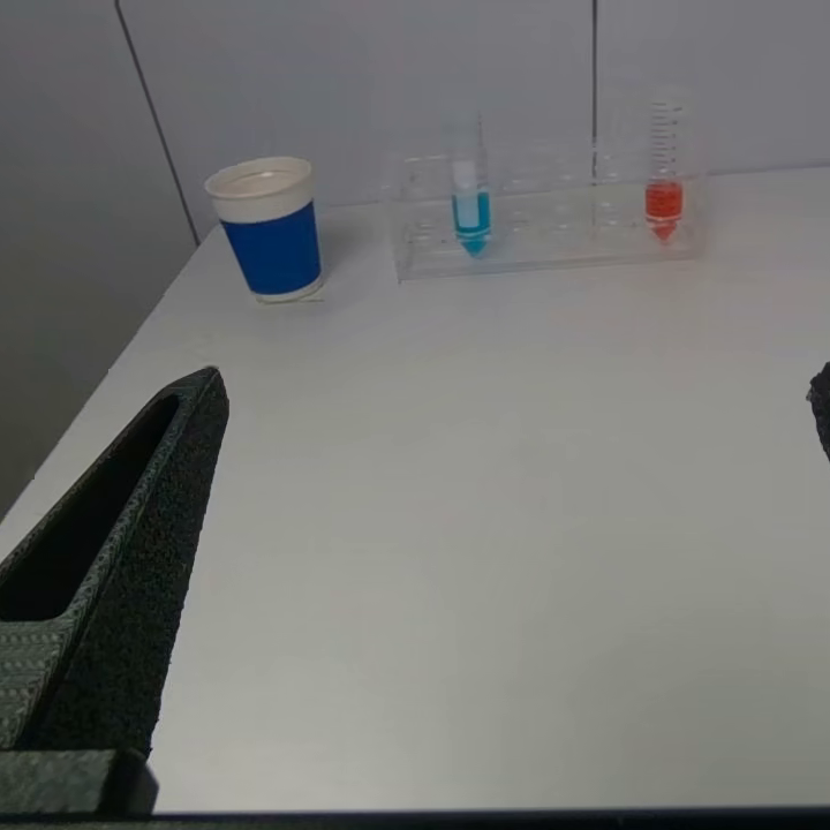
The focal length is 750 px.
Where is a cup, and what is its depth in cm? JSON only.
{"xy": [259, 191], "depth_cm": 56.4}
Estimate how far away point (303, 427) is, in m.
0.457
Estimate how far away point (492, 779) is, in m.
0.276
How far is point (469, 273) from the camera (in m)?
0.593
